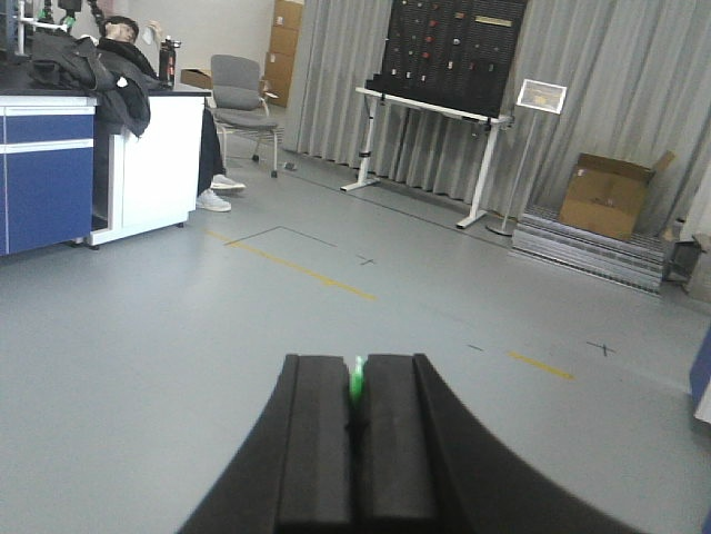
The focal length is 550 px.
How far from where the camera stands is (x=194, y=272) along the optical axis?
2.619 meters

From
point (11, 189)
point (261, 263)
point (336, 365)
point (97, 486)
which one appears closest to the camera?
point (336, 365)

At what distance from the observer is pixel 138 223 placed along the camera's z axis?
9.272ft

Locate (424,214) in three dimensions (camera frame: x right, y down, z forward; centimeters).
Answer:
(54.7, -27.4, 434.3)

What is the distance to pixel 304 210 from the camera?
3.851 meters

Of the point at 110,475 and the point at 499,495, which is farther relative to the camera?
the point at 110,475

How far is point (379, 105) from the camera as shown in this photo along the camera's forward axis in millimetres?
4453

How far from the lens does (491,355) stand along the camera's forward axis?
2.391 metres

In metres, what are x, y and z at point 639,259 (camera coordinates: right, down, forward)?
(1.912, 0.074, 3.735)

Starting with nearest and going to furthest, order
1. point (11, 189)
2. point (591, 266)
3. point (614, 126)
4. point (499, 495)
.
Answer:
point (499, 495), point (11, 189), point (591, 266), point (614, 126)

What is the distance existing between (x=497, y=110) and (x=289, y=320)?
7.852ft

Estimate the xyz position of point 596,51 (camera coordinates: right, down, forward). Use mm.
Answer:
(1791, -1470, 4132)

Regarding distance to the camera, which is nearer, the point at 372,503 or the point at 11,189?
the point at 372,503

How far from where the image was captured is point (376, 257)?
3234 millimetres

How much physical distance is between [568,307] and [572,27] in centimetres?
228.9

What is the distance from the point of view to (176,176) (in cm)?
295.5

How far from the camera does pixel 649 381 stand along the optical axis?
2.451 m

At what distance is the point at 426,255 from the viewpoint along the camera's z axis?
343.7 cm

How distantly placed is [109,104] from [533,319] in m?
2.259

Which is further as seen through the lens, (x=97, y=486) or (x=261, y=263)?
(x=261, y=263)

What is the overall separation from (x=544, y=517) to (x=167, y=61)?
9.818 ft

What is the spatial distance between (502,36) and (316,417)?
4087 mm

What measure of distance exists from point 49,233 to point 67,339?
69.0cm
